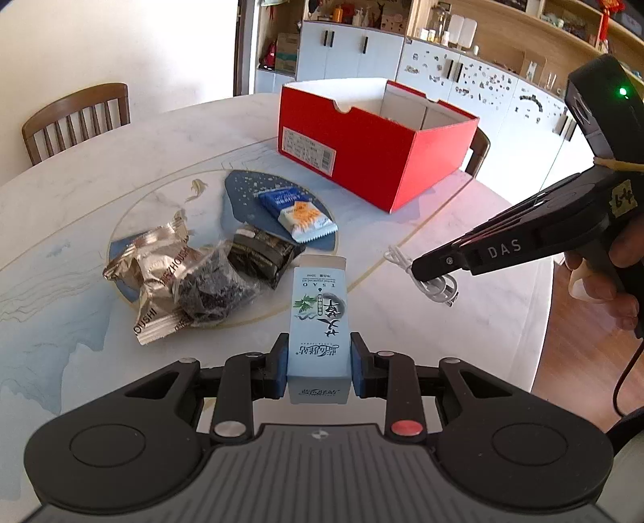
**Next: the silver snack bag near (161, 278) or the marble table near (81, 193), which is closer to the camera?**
Of the silver snack bag near (161, 278) and the marble table near (81, 193), nearest the camera position is the silver snack bag.

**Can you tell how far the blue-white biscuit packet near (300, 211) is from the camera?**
The z-distance from the camera to the blue-white biscuit packet near (300, 211) is 31.6cm.

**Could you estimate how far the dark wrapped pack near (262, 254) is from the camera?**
The dark wrapped pack near (262, 254) appears at a camera distance of 25.3cm.

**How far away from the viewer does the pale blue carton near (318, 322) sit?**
Seen from the camera, the pale blue carton near (318, 322) lies at a depth of 13.8cm.

